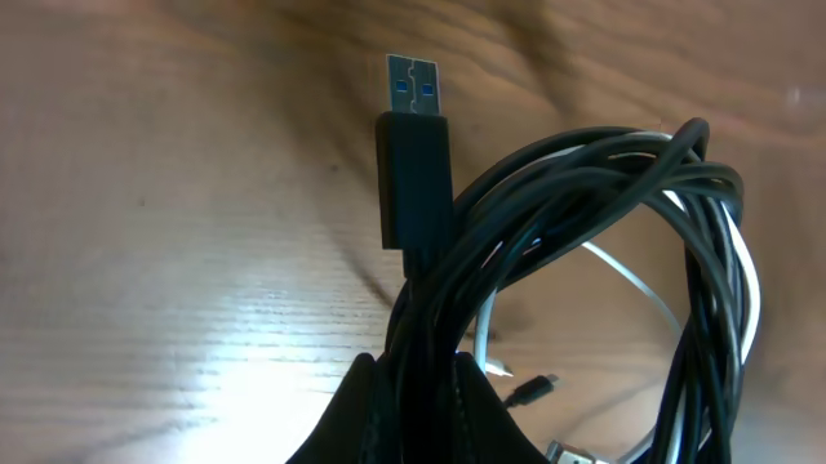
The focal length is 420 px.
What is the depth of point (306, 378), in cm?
23.0
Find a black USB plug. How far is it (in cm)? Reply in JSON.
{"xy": [411, 128], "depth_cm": 9.5}
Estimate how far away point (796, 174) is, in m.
0.336
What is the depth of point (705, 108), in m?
0.293
